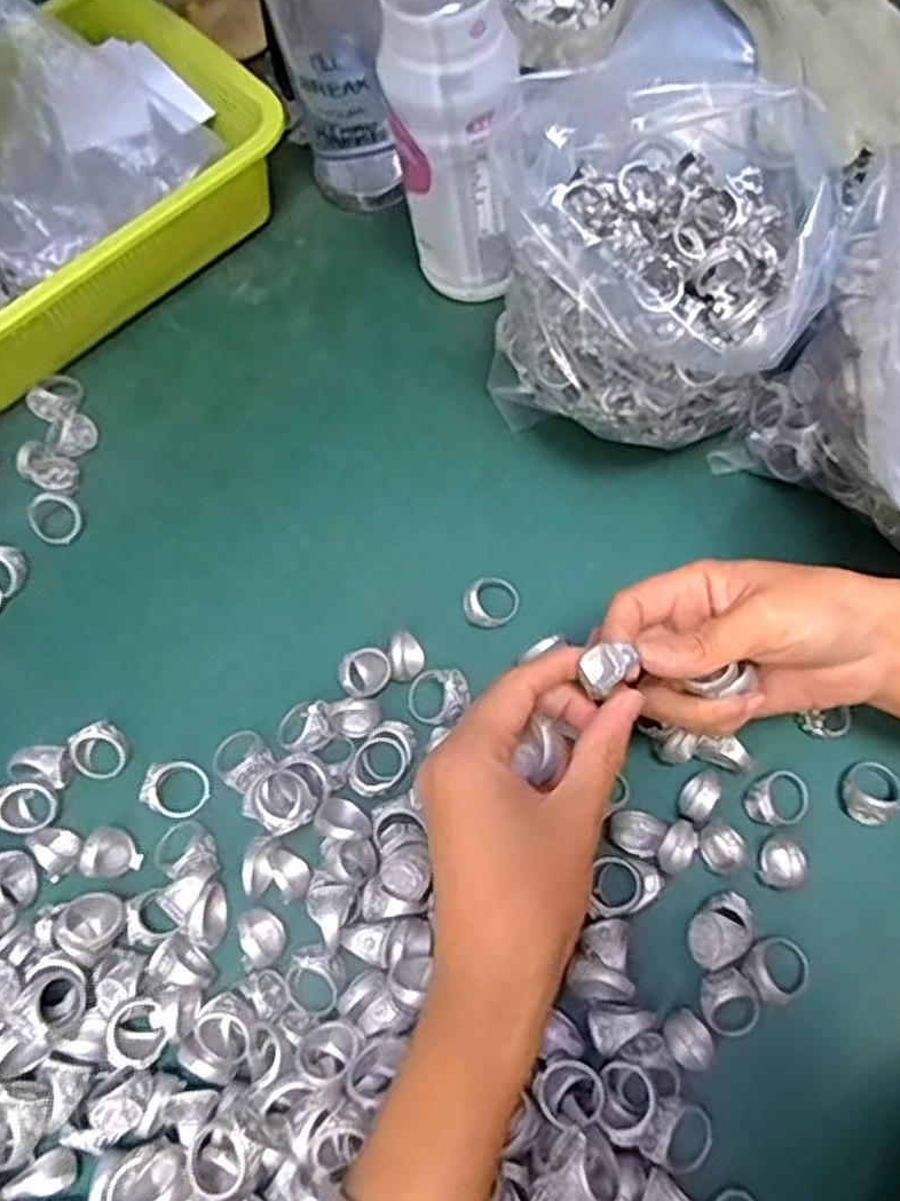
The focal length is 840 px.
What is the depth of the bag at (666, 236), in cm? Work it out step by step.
Edge pixels: (666, 81), (668, 451)
Real size ≈ 18.5 cm
Apparent size = √((668 - 666)² + (451 - 81)²) = 370 px
Depth = focal length · real size / apparent size = 840 · 18.5 / 370 = 42.0 cm
